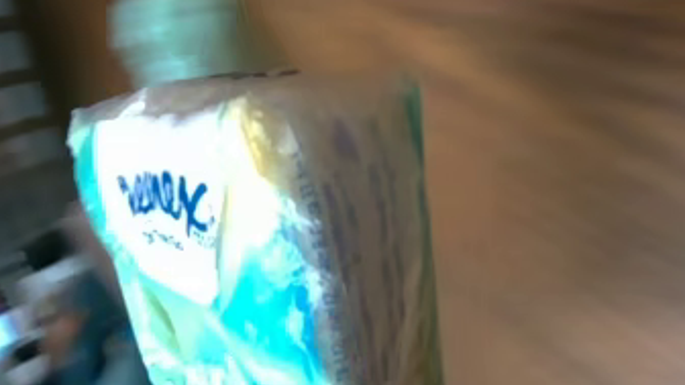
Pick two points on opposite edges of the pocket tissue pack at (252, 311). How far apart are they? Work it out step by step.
Real size: about 4.8 cm
Edge pixels: (132, 321), (435, 296)
Apparent size = sqrt((435 - 132)^2 + (321 - 296)^2) = 304 px
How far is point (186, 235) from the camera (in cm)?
8.6
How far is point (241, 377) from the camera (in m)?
0.09
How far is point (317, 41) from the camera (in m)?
0.22
